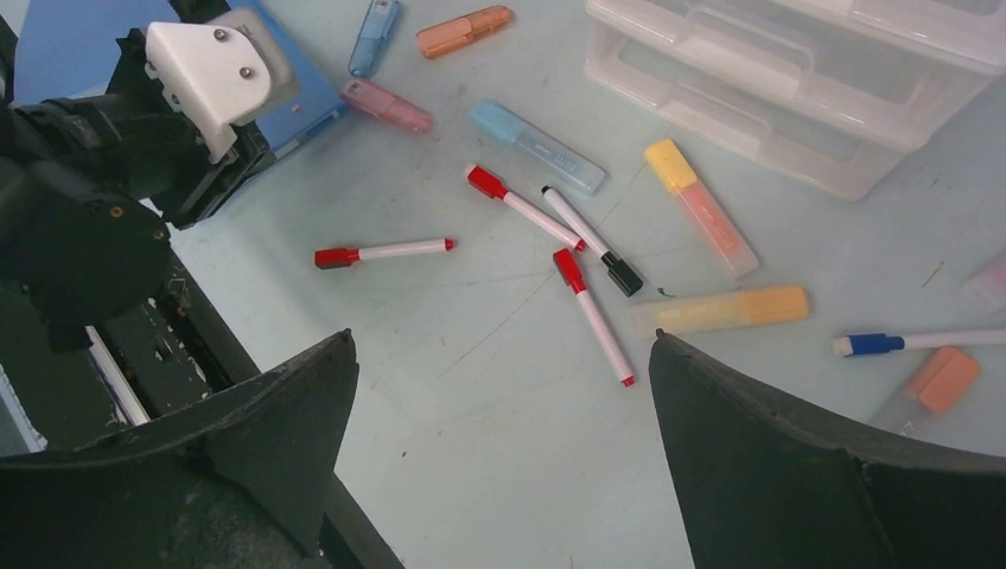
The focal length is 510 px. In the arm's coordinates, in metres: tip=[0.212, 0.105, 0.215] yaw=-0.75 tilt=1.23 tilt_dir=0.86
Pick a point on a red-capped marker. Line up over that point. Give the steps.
Red-capped marker: at (564, 257)
Going straight down, the gripper lands at: (538, 412)
Gap right in the picture ≈ 0.021 m
Gap up in the picture ≈ 0.105 m
Picture right, in the arm's axes = (cos(yaw), sin(yaw)) = (cos(-0.75), sin(-0.75)) = (0.732, -0.682)
Picture up, in the arm's axes = (-sin(yaw), cos(yaw)) = (0.682, 0.732)
Move = gap right × picture right + gap up × picture up = 0.021 × (0.732, -0.682) + 0.105 × (0.682, 0.732) = (0.087, 0.063) m
Goal = tip + move = (0.212, 0.105) + (0.087, 0.063) = (0.299, 0.168) m
Length of the move = √(0.087² + 0.063²) = 0.107 m
Lined up already (within 0.02 m)? 0.107 ≥ 0.02, so no
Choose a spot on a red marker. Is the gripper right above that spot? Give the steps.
Red marker: at (341, 257)
Going straight down, the gripper lands at: (538, 412)
Gap right in the picture ≈ -0.145 m
Gap up in the picture ≈ 0.112 m
Picture right, in the arm's axes = (cos(yaw), sin(yaw)) = (cos(-0.75), sin(-0.75)) = (0.732, -0.682)
Picture up, in the arm's axes = (-sin(yaw), cos(yaw)) = (0.682, 0.732)
Move = gap right × picture right + gap up × picture up = -0.145 × (0.732, -0.682) + 0.112 × (0.682, 0.732) = (-0.030, 0.181) m
Goal = tip + move = (0.212, 0.105) + (-0.030, 0.181) = (0.182, 0.286) m
Length of the move = √((-0.030)² + 0.181²) = 0.183 m
Lined up (within 0.02 m)? 0.183 ≥ 0.02, so no
